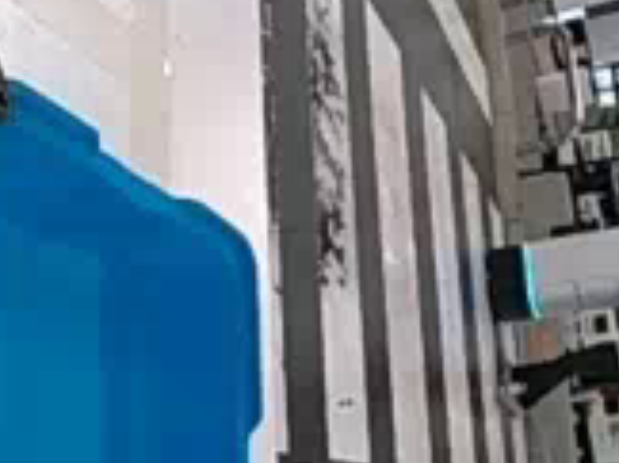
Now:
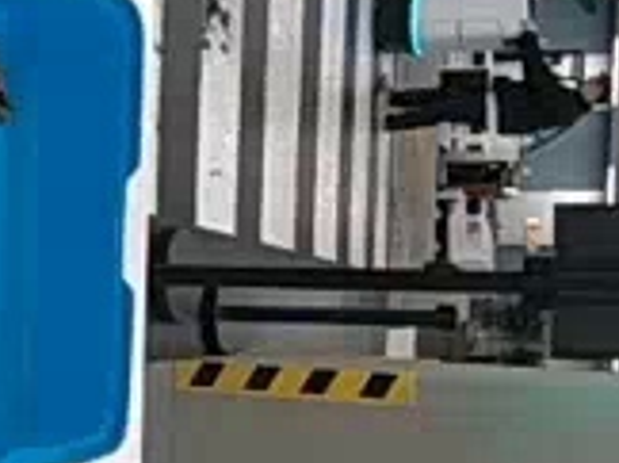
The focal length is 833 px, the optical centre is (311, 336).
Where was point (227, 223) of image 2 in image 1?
[360, 453]
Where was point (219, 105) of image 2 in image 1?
[343, 336]
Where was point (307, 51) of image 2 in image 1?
[422, 275]
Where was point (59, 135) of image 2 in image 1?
[170, 391]
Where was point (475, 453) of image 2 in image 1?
out of view
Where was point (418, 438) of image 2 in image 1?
out of view
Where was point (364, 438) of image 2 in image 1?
out of view
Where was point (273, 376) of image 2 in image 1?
out of view
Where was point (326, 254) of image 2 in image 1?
out of view
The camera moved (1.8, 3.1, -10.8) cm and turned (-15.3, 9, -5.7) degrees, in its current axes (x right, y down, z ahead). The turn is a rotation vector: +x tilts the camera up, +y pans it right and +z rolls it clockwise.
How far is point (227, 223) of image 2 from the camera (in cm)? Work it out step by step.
In image 1: (360, 453)
Lens distortion: small
With the camera's turn undone = (360, 453) rotated by (15.3, -9, 5.7) degrees = (228, 227)
Disparity in y = 227 - 223 = 4 px, too small to triangulate
Depth ≈ 315.9 cm
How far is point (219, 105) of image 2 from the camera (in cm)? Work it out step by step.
In image 1: (343, 336)
Lens distortion: small
With the camera's turn undone = (343, 336) rotated by (15.3, -9, 5.7) degrees = (221, 104)
Disparity in x = 221 - 219 = 2 px, too small to triangulate
Depth ≈ 301.8 cm
